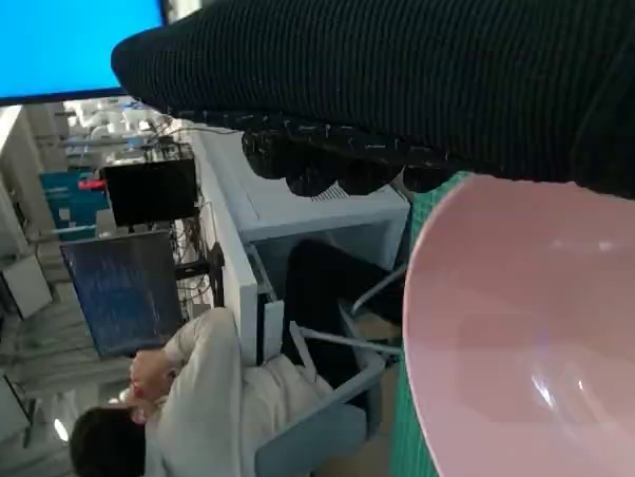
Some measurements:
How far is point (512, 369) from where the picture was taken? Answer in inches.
about 7.3 inches
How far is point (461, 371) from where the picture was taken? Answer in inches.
about 7.4 inches
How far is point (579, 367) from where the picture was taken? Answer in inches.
about 6.9 inches
